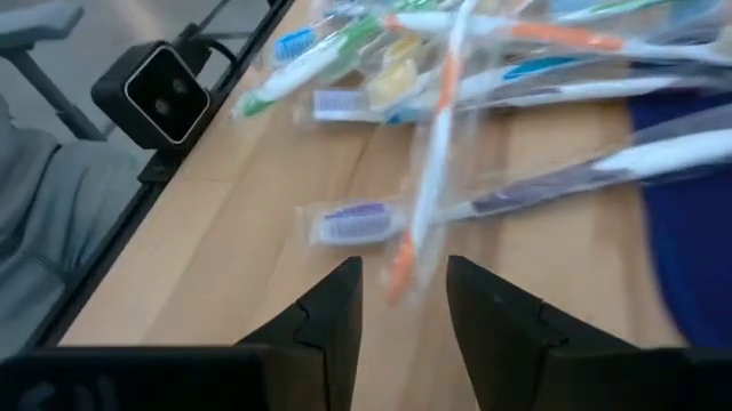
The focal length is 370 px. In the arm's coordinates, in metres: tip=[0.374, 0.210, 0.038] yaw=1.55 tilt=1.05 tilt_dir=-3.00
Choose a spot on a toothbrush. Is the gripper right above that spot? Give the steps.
Toothbrush: pixel (367, 223)
Where the gripper would land: (421, 317)
Gap right in the picture ~ -0.018 m
Gap up in the picture ~ 0.041 m
Picture right, in the arm's axes = (cos(yaw), sin(yaw)) = (cos(1.55), sin(1.55)) = (0.021, 1.000)
Picture up, in the arm's axes = (-sin(yaw), cos(yaw)) = (-1.000, 0.021)
Move = gap right * picture right + gap up * picture up = -0.018 * (0.021, 1.000) + 0.041 * (-1.000, 0.021) = (-0.041, -0.017) m
New position = tip + move = (0.374, 0.210) + (-0.041, -0.017) = (0.333, 0.193) m
Length of the move = sqrt((-0.041)**2 + (-0.017)**2) = 0.044 m
Lined up (within 0.02 m)? 0.044 >= 0.02, so no
